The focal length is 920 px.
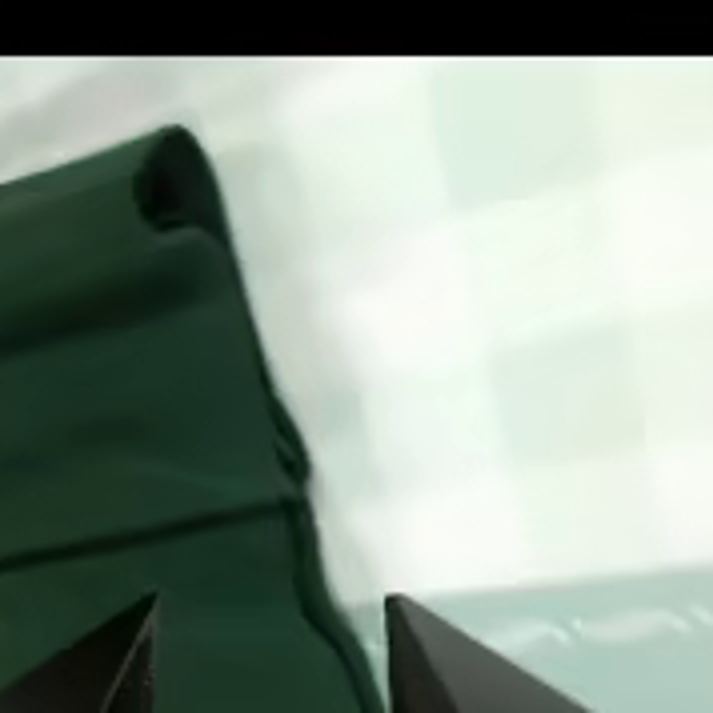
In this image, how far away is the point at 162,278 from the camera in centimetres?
28.5

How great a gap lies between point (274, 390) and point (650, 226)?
122 mm

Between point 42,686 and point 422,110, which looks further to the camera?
point 422,110

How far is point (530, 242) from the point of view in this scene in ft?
0.866

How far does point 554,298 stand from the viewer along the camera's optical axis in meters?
0.267

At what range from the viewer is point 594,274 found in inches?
10.32

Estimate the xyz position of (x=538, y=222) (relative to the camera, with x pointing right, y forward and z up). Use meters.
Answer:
(0.049, 0.262, 0.036)

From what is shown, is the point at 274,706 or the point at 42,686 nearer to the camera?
the point at 42,686

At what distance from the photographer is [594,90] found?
246mm

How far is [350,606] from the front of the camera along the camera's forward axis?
1.039 ft

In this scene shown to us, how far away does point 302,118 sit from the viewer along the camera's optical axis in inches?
10.63

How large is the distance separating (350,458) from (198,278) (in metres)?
0.076

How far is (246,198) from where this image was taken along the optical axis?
283 millimetres

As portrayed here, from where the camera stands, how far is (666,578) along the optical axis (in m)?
0.283

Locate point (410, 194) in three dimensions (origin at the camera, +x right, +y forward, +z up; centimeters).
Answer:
(1.5, 26.9, 4.6)

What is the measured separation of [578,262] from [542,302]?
0.048 ft

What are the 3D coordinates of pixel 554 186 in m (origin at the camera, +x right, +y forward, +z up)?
(0.052, 0.257, 0.045)

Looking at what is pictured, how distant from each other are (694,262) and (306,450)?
0.128 metres

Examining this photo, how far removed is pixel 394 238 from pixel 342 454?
0.073 meters

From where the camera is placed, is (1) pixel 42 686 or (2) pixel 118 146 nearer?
(1) pixel 42 686

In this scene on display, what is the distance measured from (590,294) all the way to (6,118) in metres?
0.191
